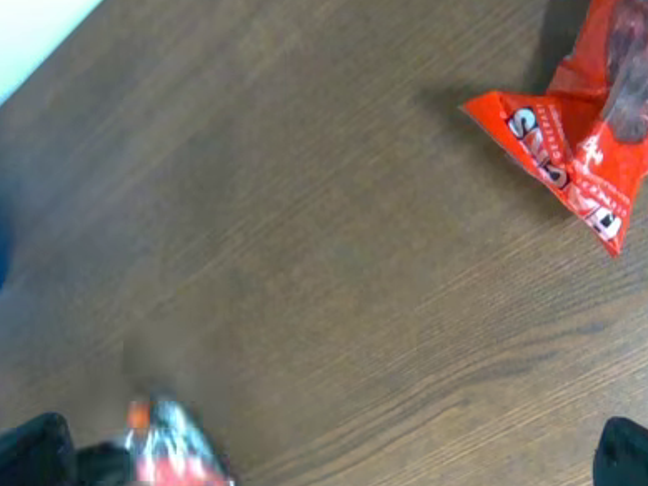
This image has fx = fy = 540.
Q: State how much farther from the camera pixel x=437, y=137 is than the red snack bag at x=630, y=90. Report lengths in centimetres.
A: 7.4
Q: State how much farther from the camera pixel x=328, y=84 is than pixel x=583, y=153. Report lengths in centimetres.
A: 10.9
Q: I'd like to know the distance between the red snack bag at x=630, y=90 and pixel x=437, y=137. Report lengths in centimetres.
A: 11.6
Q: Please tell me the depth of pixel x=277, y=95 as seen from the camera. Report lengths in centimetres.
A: 40.0
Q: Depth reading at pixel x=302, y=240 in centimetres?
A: 39.1
